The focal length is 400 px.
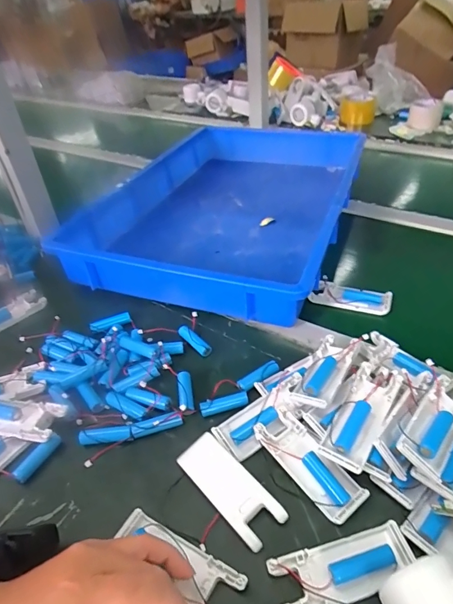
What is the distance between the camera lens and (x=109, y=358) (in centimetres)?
46.3

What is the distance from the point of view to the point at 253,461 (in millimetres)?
369

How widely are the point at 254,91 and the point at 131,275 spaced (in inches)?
29.53

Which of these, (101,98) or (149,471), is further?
(101,98)

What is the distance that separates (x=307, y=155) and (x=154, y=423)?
69.1cm

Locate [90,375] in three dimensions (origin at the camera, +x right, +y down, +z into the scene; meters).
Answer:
(-0.150, 0.081, 0.446)

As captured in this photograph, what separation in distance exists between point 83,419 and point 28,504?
8.9 cm

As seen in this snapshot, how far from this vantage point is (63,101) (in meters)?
1.480

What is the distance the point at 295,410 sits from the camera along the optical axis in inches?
15.40

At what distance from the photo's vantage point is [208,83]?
4.387 ft

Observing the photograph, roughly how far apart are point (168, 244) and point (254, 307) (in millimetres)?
233

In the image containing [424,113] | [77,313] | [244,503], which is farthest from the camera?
[424,113]

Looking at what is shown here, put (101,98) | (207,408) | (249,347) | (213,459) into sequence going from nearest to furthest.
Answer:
(213,459), (207,408), (249,347), (101,98)

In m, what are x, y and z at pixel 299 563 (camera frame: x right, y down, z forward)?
(0.056, 0.199, 0.296)

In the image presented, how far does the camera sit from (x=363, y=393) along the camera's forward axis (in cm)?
37.0

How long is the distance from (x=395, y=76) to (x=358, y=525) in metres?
1.148

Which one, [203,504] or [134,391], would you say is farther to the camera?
[134,391]

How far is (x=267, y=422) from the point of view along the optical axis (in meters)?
0.380

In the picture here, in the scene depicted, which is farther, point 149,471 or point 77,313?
point 77,313

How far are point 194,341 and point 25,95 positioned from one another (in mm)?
1477

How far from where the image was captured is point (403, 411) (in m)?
0.347

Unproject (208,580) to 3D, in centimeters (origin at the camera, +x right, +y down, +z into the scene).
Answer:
(-1.3, 21.0, 29.4)

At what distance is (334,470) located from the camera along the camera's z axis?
0.344 m
